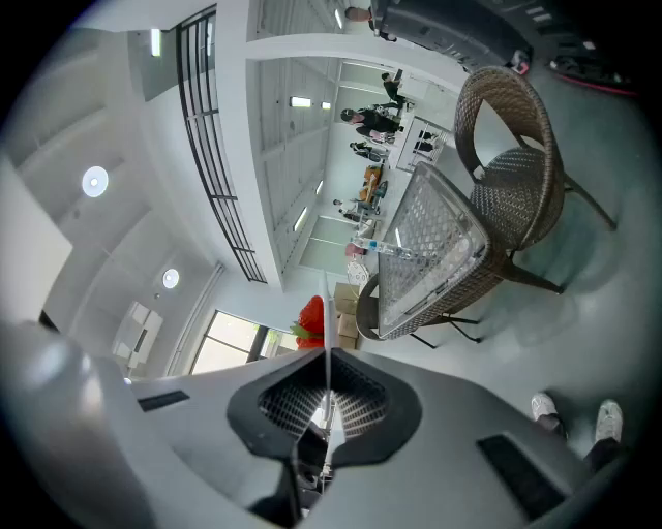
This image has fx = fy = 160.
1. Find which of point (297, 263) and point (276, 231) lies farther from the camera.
Point (297, 263).
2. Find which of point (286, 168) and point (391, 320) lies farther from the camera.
Point (286, 168).
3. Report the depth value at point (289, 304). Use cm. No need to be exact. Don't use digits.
Four hundred forty-five centimetres.
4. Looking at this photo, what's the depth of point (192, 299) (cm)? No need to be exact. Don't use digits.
Three hundred seventy-five centimetres.
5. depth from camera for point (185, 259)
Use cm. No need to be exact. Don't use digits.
Three hundred thirty-six centimetres.
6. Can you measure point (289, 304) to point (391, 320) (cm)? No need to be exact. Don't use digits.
Four hundred twenty-four centimetres.
